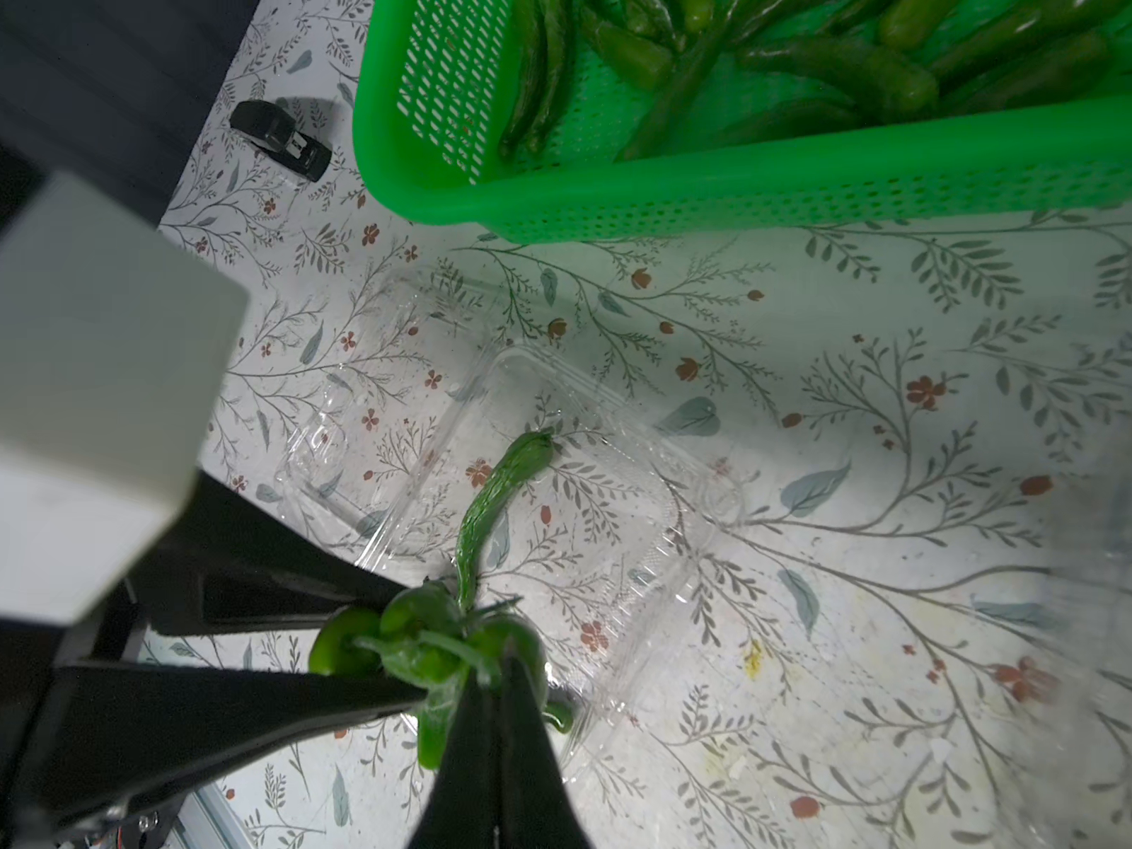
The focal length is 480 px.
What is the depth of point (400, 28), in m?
0.249
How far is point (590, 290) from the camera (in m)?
0.281
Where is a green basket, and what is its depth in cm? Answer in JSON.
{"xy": [815, 178], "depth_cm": 15.3}
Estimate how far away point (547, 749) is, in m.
0.070
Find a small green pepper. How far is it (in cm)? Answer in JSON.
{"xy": [334, 656], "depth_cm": 12.2}
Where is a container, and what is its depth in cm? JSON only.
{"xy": [385, 464], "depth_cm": 31.8}
